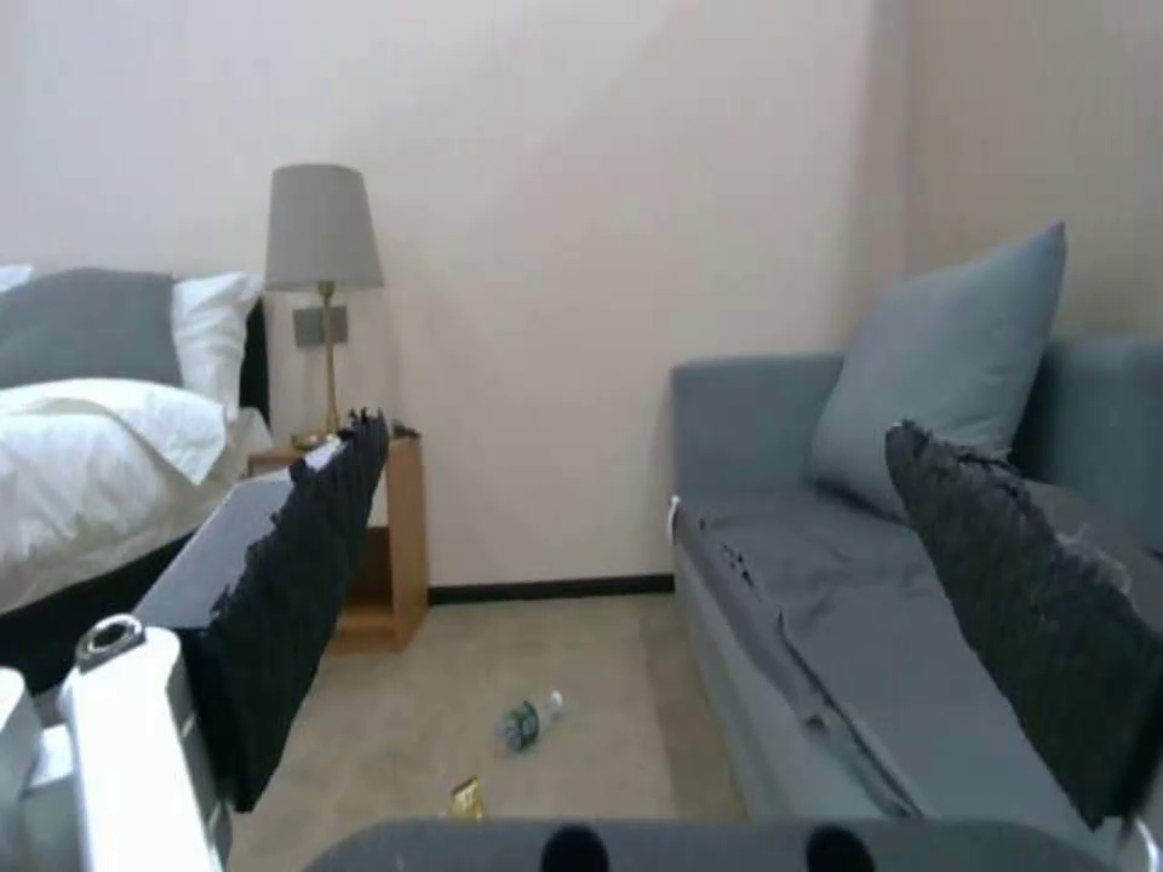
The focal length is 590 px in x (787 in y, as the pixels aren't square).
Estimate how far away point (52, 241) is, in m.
1.865
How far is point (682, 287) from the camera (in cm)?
188.1
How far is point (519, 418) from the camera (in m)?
1.921
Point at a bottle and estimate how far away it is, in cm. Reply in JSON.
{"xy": [522, 724], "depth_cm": 119.8}
